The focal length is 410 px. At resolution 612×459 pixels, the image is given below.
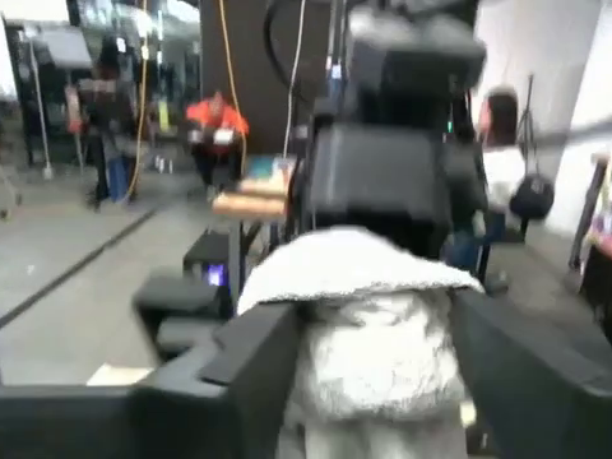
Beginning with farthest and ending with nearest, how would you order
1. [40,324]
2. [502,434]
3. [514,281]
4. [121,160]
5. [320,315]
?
[121,160] > [514,281] > [40,324] > [320,315] > [502,434]

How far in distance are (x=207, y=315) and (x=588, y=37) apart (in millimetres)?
4981

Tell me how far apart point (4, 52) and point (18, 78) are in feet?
0.833

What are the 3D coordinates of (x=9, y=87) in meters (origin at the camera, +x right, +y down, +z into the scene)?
(-2.947, -1.417, 4.304)

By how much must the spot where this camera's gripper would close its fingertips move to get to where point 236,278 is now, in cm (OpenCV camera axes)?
(-33.9, 21.0, 185.0)

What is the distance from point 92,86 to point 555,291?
3.983m

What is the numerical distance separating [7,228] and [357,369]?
409.7 cm

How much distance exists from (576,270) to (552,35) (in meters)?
2.407

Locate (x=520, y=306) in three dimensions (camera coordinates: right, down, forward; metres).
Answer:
(1.458, 0.524, 2.690)

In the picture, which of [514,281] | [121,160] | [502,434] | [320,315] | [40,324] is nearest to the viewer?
[502,434]

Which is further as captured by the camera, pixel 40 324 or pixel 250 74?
pixel 250 74

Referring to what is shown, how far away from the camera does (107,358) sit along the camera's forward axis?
2.026 meters

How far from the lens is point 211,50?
412.2 cm

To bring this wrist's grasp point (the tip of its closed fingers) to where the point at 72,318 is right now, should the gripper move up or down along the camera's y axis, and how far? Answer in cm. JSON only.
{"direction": "down", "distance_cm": 46.6}

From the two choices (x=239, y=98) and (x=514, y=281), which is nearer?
(x=514, y=281)

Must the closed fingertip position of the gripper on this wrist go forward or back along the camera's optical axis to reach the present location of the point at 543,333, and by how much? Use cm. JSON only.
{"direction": "back", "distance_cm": 3.7}

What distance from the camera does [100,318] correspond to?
2.343 meters

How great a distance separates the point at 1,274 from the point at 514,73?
188.98 inches

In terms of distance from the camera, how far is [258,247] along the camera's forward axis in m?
2.760

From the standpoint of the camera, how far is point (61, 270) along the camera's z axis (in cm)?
281.5

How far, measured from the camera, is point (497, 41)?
4.171m

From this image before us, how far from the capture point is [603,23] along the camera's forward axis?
3629mm

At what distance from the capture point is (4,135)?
180.75 inches

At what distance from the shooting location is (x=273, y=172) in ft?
7.279

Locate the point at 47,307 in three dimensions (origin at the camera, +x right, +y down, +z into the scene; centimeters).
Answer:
(-145.6, 44.5, 241.8)

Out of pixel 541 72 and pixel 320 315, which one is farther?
pixel 541 72

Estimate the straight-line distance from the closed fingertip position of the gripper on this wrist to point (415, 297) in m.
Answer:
0.012
